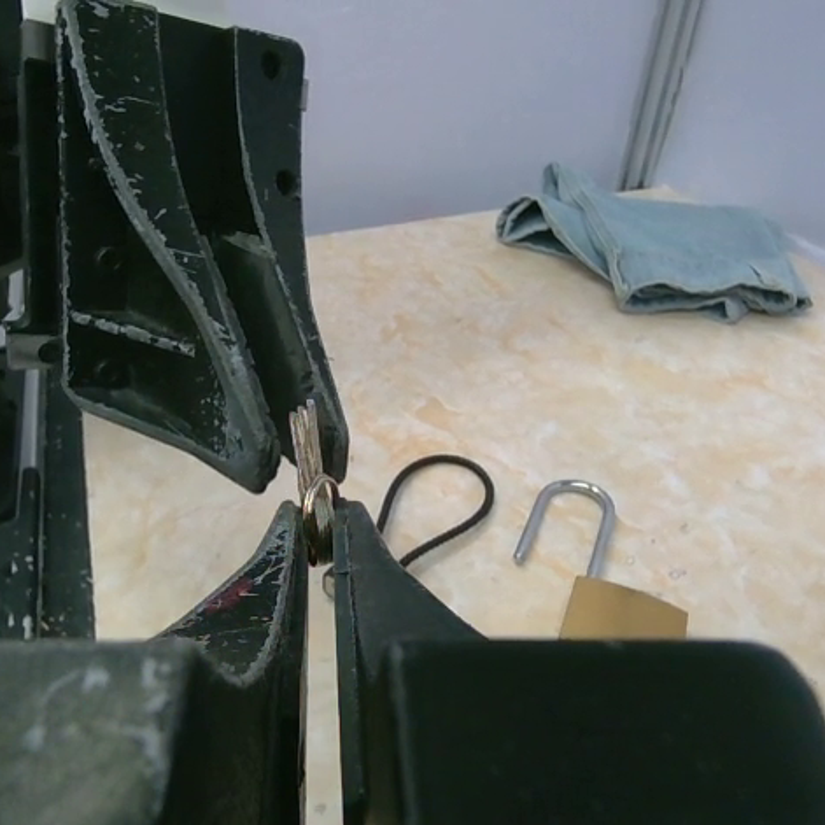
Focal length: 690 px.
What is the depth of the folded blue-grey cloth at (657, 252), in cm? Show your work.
Physical size: about 28.1 cm
Endpoints: (500, 215), (805, 288)
Apparent size = sqrt((805 - 500)^2 + (288 - 215)^2) = 314 px
Distance from the camera = focal length * physical size / apparent size = 690 * 28.1 / 314 = 61.7 cm
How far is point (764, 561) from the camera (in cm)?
38.6
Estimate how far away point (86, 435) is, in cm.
48.0
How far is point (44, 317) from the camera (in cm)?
18.9
